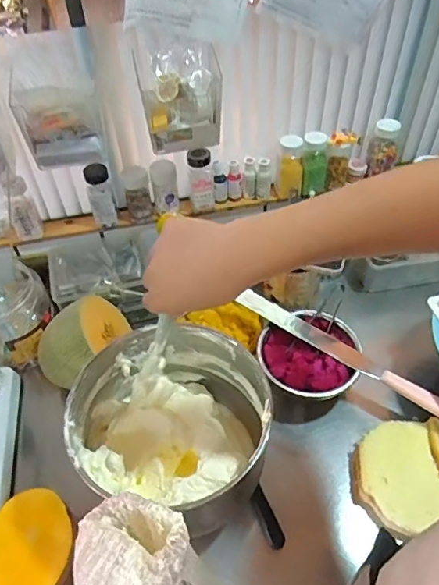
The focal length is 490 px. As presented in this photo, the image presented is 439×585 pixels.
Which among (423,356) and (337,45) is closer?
(337,45)

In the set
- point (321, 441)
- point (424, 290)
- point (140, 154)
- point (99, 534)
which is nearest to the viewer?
point (99, 534)

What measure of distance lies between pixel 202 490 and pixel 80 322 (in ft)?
1.001

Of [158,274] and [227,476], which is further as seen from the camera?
[227,476]

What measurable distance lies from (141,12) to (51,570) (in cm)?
71.7

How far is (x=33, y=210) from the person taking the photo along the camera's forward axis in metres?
0.800

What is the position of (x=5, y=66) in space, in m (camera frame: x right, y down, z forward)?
(-0.284, -0.299, 0.652)

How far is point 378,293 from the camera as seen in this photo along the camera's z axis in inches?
35.90

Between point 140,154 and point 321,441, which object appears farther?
point 140,154

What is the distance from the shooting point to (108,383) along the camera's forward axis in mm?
633

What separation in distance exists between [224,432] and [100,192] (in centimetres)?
43.9

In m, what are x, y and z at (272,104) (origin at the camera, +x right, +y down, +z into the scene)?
(0.083, -0.296, 0.784)

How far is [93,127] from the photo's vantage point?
67.6 centimetres

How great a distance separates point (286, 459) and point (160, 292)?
1.239 feet

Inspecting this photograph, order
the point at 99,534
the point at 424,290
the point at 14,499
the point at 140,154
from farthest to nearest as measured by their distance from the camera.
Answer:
the point at 424,290 > the point at 140,154 > the point at 14,499 > the point at 99,534

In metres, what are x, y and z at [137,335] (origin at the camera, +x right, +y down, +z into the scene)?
(-0.105, 0.054, 0.614)

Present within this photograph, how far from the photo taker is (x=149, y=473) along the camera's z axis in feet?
1.875

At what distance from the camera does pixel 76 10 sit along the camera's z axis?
652 millimetres

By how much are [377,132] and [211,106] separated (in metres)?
0.325

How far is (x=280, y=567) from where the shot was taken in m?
0.643

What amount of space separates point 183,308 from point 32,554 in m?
0.385

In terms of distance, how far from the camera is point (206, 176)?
0.817 metres

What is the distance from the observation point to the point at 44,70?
2.119 feet
